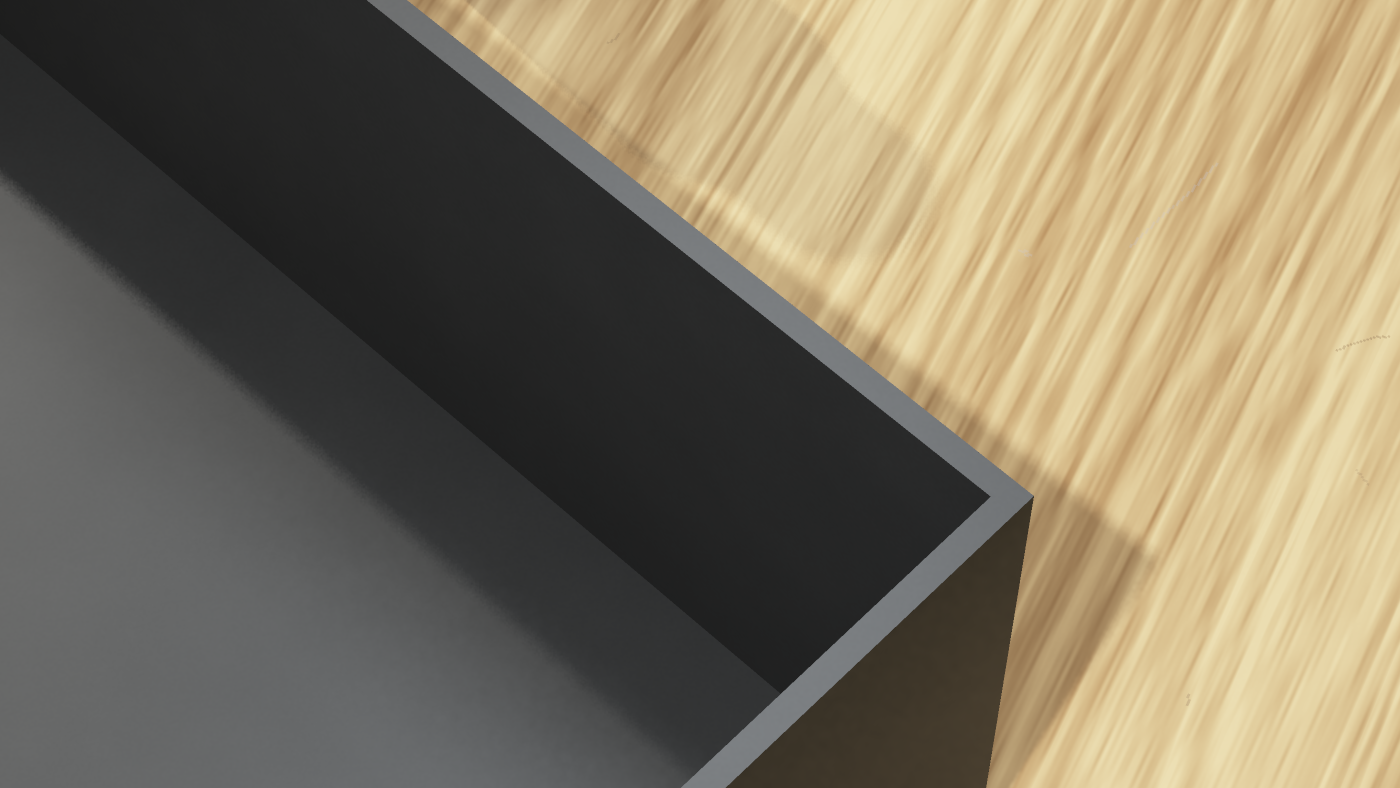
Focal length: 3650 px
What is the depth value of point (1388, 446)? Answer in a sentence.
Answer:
The scene depth at point (1388, 446) is 696 mm.
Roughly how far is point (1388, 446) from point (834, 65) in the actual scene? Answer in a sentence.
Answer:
distance from point (1388, 446) to point (834, 65) is roughly 138 mm
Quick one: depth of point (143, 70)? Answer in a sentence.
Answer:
The picture puts point (143, 70) at a depth of 697 mm.
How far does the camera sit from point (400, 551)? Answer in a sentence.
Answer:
The estimated depth of point (400, 551) from the camera is 679 mm.
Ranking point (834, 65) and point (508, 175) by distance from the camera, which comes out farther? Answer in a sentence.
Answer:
Checking point (834, 65) against point (508, 175), the farther from the camera turns out to be point (834, 65).
